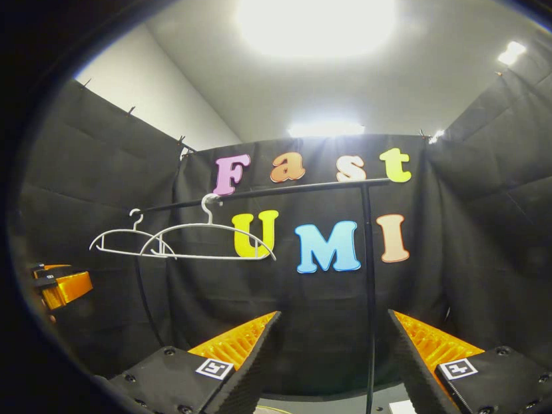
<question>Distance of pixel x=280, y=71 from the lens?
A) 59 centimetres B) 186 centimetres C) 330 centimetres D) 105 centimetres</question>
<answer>B</answer>
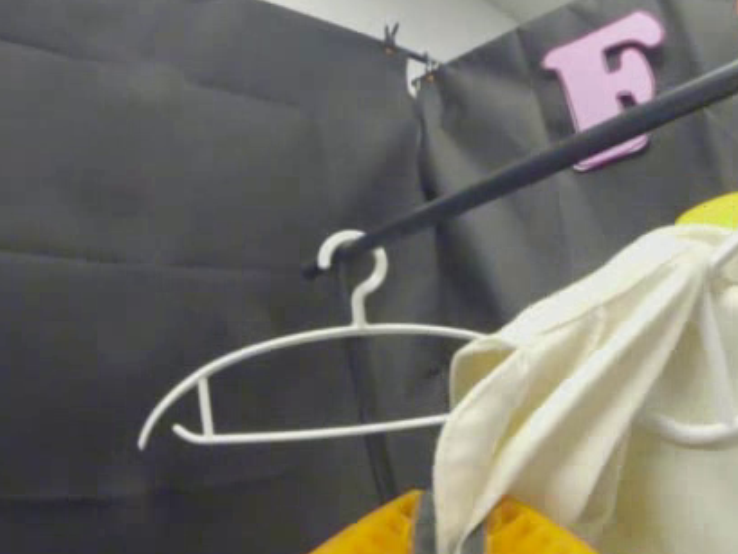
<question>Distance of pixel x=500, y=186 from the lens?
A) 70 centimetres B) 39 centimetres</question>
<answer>B</answer>
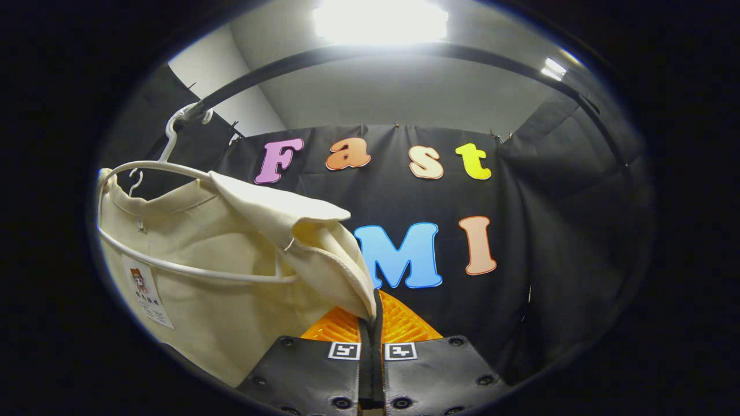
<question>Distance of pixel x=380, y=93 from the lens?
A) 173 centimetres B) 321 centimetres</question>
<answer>A</answer>
